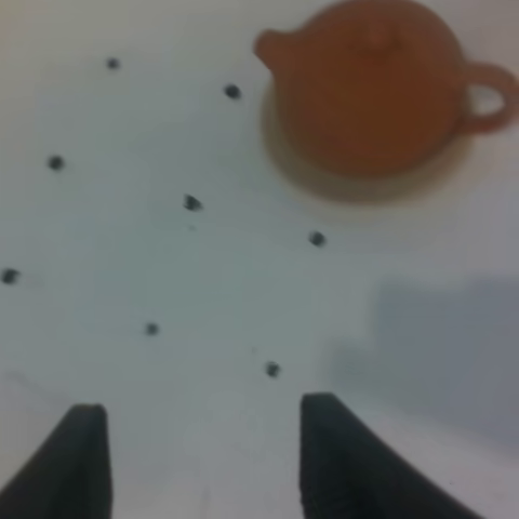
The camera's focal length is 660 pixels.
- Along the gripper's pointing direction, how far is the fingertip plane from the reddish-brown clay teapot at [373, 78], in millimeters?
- 193 mm in the pointing direction.
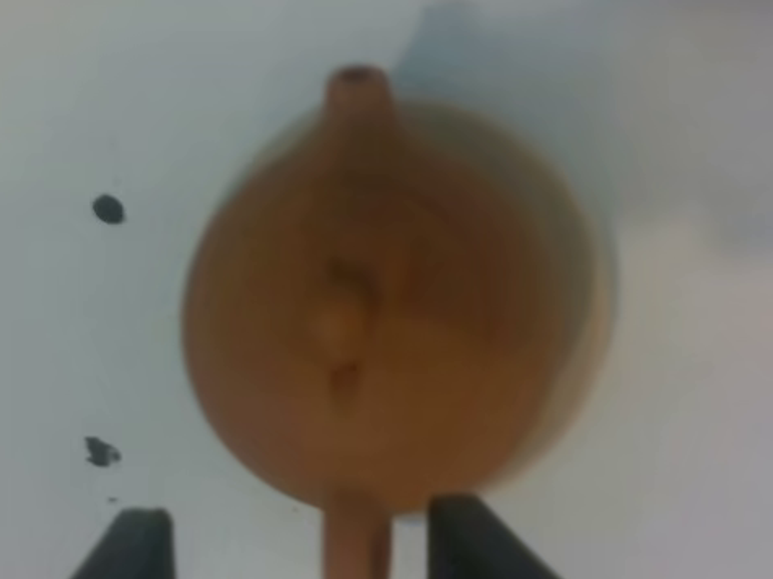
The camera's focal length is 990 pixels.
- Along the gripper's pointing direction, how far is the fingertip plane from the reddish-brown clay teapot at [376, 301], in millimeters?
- 93 mm in the pointing direction.
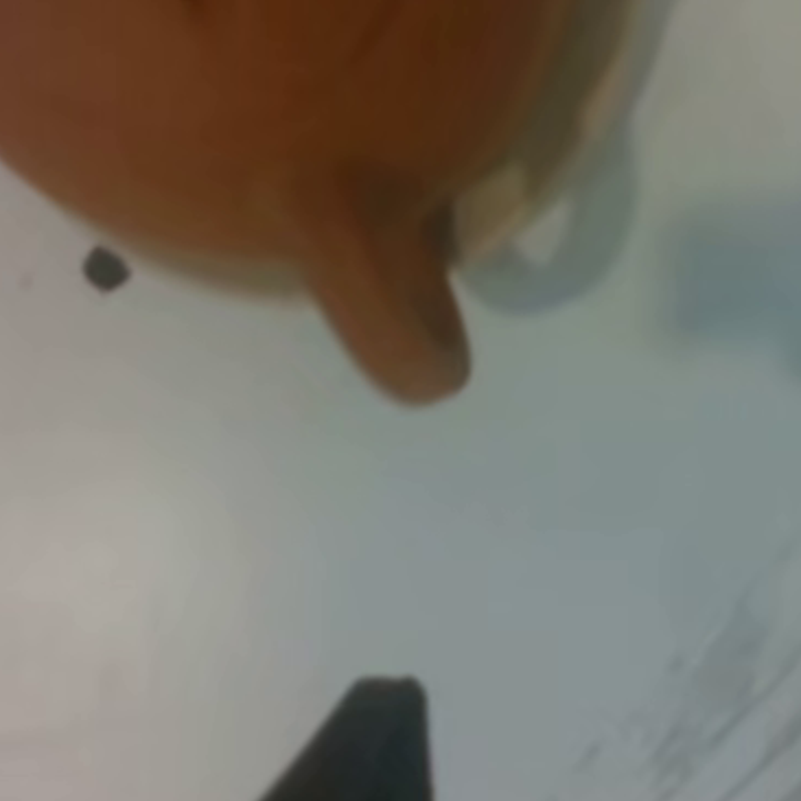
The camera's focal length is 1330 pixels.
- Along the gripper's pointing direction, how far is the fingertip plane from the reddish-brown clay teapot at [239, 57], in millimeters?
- 62 mm in the pointing direction.
